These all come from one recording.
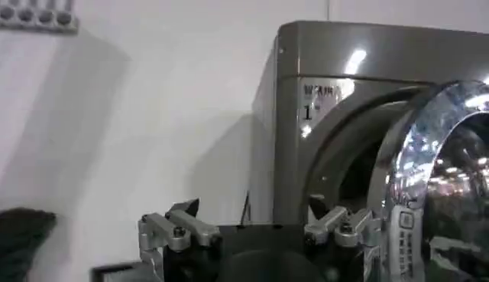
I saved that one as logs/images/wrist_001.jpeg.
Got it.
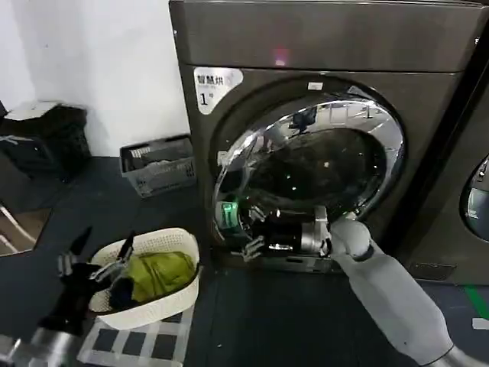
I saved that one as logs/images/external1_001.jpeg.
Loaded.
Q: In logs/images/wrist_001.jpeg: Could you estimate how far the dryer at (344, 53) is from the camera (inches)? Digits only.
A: 22.3
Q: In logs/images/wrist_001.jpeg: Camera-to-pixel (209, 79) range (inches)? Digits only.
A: 51.9
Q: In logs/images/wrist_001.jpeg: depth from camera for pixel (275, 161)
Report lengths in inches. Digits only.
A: 22.0
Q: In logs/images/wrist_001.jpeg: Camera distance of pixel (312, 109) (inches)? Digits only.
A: 21.6
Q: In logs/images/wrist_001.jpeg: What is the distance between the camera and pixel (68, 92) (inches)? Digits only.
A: 50.5
